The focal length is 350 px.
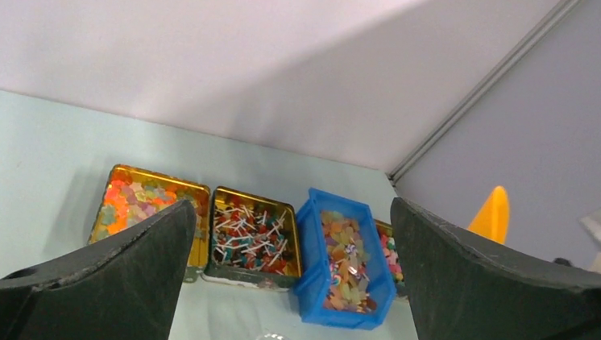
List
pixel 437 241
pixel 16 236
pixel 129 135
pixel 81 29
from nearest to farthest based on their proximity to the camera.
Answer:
pixel 437 241 < pixel 16 236 < pixel 81 29 < pixel 129 135

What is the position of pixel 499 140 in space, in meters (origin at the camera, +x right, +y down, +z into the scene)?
(0.535, -0.080, 0.934)

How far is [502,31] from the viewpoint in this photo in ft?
2.787

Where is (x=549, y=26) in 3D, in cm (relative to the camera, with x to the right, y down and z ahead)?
(61.8, -35.5, 85.3)

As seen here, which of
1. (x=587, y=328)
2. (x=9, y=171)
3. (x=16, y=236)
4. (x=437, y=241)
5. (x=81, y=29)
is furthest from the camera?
(x=81, y=29)

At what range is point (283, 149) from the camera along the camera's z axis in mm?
942

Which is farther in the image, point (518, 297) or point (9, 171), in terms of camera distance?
point (9, 171)

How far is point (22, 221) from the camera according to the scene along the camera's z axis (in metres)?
0.489

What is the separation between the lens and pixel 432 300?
105 millimetres

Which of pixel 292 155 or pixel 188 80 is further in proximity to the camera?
pixel 292 155

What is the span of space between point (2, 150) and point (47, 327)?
648mm

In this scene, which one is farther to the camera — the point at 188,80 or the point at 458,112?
the point at 458,112

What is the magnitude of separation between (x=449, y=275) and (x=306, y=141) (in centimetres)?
86.3

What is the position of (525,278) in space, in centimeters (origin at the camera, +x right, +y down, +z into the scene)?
(4.2, 2.0, 6.6)

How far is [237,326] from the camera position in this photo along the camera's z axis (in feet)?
1.815

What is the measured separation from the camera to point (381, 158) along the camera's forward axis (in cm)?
111.1

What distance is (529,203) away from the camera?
0.855m

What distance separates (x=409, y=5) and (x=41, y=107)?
75.4 cm

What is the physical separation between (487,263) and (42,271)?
98mm

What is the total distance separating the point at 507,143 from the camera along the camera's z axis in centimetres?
91.5

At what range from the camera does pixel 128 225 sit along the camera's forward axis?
0.559 m

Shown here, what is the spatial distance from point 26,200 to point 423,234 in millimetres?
605

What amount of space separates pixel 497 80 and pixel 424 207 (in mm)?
422
